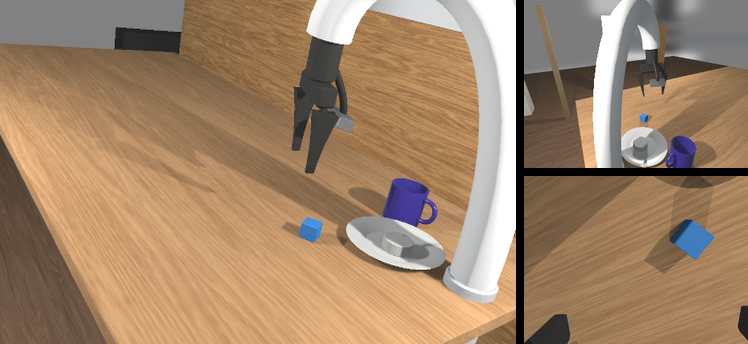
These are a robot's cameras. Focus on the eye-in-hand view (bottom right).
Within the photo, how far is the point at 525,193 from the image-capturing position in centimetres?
20.0

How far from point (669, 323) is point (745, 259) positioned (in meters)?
0.14

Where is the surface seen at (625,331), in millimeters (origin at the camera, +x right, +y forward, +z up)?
(-16, 247, -110)

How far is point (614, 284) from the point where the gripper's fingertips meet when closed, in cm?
14.6

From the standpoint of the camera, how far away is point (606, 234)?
209 mm

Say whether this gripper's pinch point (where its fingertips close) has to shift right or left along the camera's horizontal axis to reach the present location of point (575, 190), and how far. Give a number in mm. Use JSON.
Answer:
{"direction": "left", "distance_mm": 85}

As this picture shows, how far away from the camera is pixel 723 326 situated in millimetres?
239

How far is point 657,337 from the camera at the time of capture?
0.813ft

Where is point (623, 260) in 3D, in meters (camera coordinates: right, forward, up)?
(-0.017, 0.218, 0.000)

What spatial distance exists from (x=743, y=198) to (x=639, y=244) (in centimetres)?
13.9

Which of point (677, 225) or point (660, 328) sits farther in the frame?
point (660, 328)

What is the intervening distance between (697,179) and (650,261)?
11.6 cm

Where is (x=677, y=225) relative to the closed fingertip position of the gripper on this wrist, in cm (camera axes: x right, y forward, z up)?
(4.3, 11.7, 7.7)

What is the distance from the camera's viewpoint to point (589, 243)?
0.21 metres

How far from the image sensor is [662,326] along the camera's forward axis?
0.24 meters

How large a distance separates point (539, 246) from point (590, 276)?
80 mm

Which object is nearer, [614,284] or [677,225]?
[677,225]

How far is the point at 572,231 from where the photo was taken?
210mm

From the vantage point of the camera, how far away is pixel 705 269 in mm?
217

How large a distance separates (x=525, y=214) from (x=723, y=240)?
0.851 feet

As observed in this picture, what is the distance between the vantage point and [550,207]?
203 millimetres

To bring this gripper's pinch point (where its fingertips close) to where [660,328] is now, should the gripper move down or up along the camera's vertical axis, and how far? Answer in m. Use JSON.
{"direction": "down", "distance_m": 0.072}

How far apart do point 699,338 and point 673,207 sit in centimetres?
19.9

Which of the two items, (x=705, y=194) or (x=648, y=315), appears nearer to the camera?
(x=705, y=194)

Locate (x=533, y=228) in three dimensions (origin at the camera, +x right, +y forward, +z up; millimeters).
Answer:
(-135, 211, 41)
